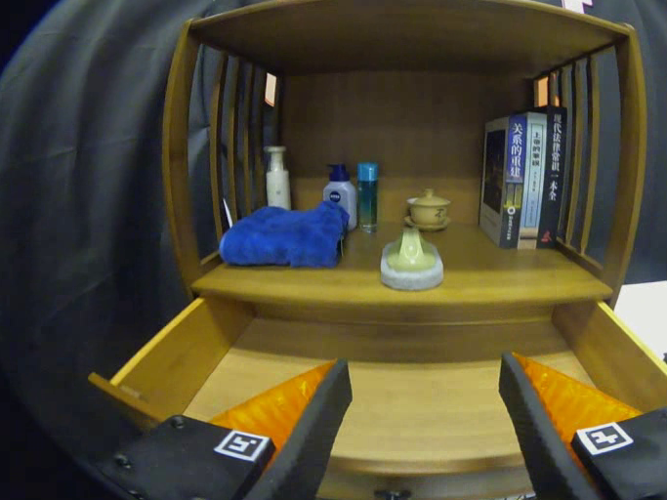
the lidded teacup at (429, 209) distance from lens (m) ... 0.554
camera-to-folded blue towel at (284, 236) distance (m) ... 0.439
viewer distance to the surface at (530, 333) (m) ... 0.393
